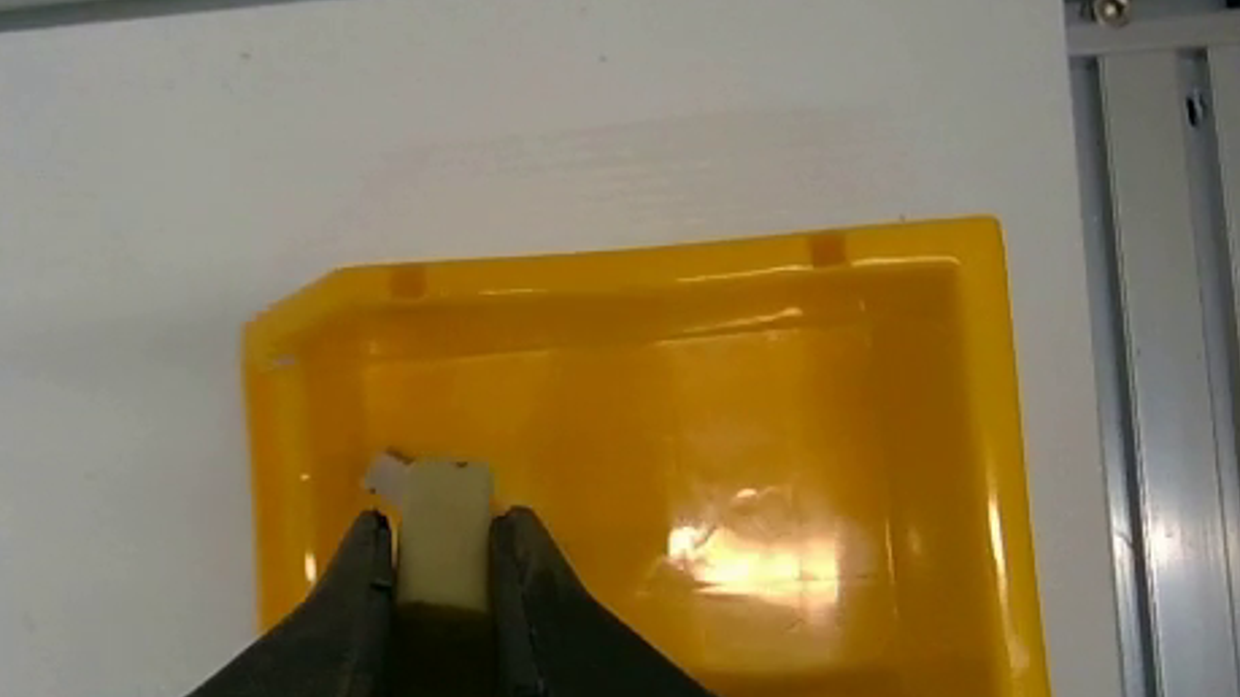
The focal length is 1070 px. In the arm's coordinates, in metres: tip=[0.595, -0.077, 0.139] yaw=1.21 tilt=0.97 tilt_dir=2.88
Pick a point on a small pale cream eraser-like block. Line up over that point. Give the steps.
Small pale cream eraser-like block: at (441, 498)
Spot straight below the gripper: (445, 532)
Gap right in the image ≈ 0.001 m
Gap up in the image ≈ 0.005 m
Image right, in the arm's axes = (cos(yaw), sin(yaw)) = (cos(1.21), sin(1.21)) = (0.353, 0.936)
Image up, in the arm's axes = (-sin(yaw), cos(yaw)) = (-0.936, 0.353)
Move = gap right × image right + gap up × image up = 0.001 × (0.353, 0.936) + 0.005 × (-0.936, 0.353) = (-0.004, 0.003) m
Target = tip + move = (0.595, -0.077) + (-0.004, 0.003) = (0.591, -0.074) m
Distance to move = √((-0.004)² + 0.003²) = 0.005 m
Lined up to begin with (within 0.02 m)? 0.005 < 0.02, so yes
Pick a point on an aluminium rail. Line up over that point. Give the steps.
Aluminium rail: at (1176, 395)
Spot straight below the gripper: (445, 532)
Gap right in the image ≈ 0.178 m
Gap up in the image ≈ 0.031 m
Image right, in the arm's axes = (cos(yaw), sin(yaw)) = (cos(1.21), sin(1.21)) = (0.353, 0.936)
Image up, in the arm's axes = (-sin(yaw), cos(yaw)) = (-0.936, 0.353)
Move = gap right × image right + gap up × image up = 0.178 × (0.353, 0.936) + 0.031 × (-0.936, 0.353) = (0.034, 0.178) m
Target = tip + move = (0.595, -0.077) + (0.034, 0.178) = (0.629, 0.101) m
Distance to move = √(0.034² + 0.178²) = 0.181 m
Lined up to begin with (within 0.02 m)? 0.181 ≥ 0.02, so no
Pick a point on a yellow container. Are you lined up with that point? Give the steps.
Yellow container: at (644, 263)
Spot straight below the gripper: (445, 532)
Gap right in the image ≈ 0.031 m
Gap up in the image ≈ 0.054 m
Image right, in the arm's axes = (cos(yaw), sin(yaw)) = (cos(1.21), sin(1.21)) = (0.353, 0.936)
Image up, in the arm's axes = (-sin(yaw), cos(yaw)) = (-0.936, 0.353)
Move = gap right × image right + gap up × image up = 0.031 × (0.353, 0.936) + 0.054 × (-0.936, 0.353) = (-0.040, 0.048) m
Target = tip + move = (0.595, -0.077) + (-0.040, 0.048) = (0.555, -0.029) m
Distance to move = √((-0.040)² + 0.048²) = 0.062 m
Lined up (within 0.02 m)? 0.062 ≥ 0.02, so no
